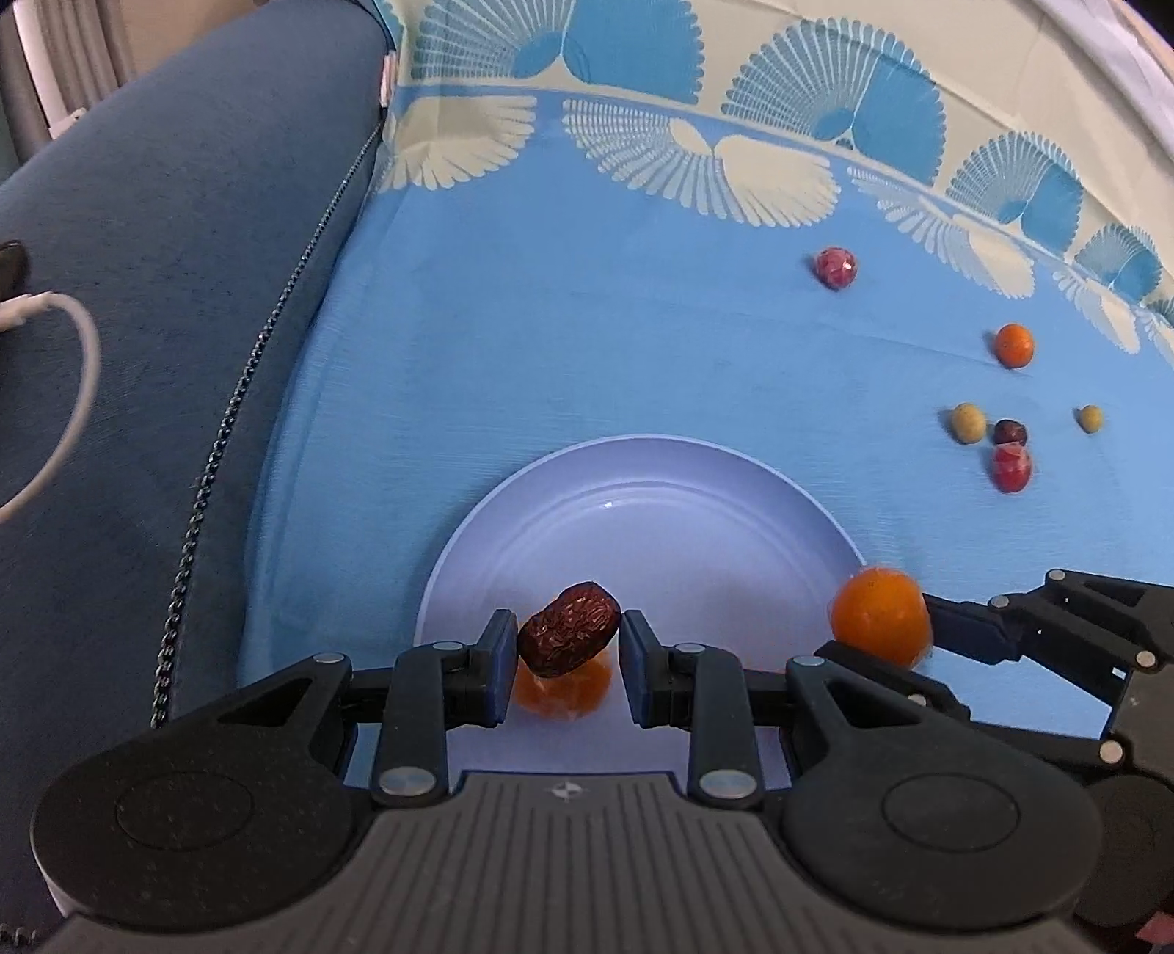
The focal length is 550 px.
Prompt: If this photo were flipped vertically, top to bottom, would the orange fruit at (878, 614) be on the left or right side of the wrinkled brown date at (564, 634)?
Response: right

Prompt: Would a coin placed midway between the orange fruit at (878, 614) and the wrinkled brown date be on the right of the wrinkled brown date in the photo?
Response: yes

